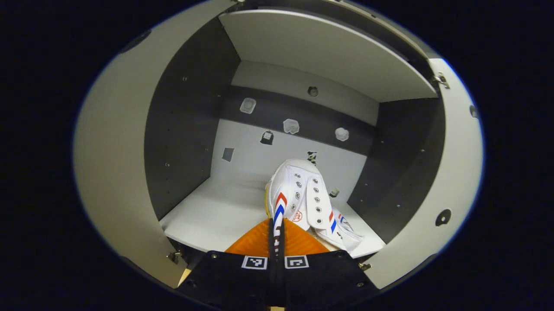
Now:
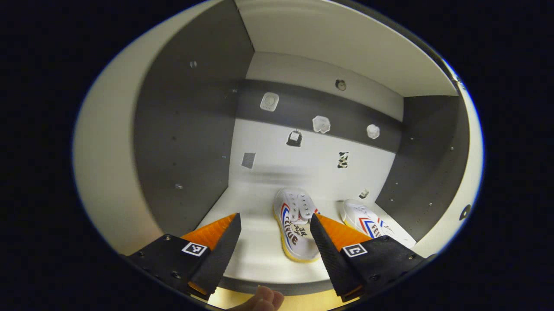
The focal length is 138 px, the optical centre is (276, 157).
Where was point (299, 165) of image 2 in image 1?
[270, 161]
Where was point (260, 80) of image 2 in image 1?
[242, 86]
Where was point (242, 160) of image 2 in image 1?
[223, 153]
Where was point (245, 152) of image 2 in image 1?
[225, 147]
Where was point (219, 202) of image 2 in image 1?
[199, 188]
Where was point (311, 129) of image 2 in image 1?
[282, 130]
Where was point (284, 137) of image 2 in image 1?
[258, 136]
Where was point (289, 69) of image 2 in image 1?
[268, 78]
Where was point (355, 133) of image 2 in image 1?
[324, 135]
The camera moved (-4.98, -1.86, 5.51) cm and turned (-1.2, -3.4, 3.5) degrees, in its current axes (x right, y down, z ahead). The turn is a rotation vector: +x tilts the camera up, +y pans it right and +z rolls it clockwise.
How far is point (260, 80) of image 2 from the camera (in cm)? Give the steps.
In image 1: (242, 86)
Lens distortion: too large to triangulate
Depth: about 27.8 cm
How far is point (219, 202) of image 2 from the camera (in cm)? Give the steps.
In image 1: (199, 188)
Lens distortion: too large to triangulate
Depth: about 28.8 cm
